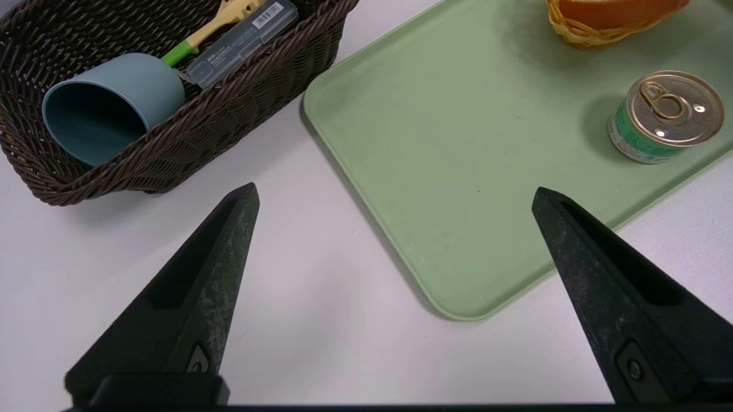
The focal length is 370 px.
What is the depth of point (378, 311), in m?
0.301
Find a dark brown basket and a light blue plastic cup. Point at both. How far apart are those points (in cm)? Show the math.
Dark brown basket: pixel (62, 36), depth ≈ 33.4 cm
Light blue plastic cup: pixel (105, 105), depth ≈ 32.2 cm
Offset across the image ≈ 8.2 cm
Depth offset = 33.4 − 32.2 = 1.2 cm
Total distance = √(offset across the image² + depth offset²) = √(8.2² + 1.2²) = 8.3 cm
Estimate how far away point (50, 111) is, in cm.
26.7
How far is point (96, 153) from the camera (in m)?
0.302
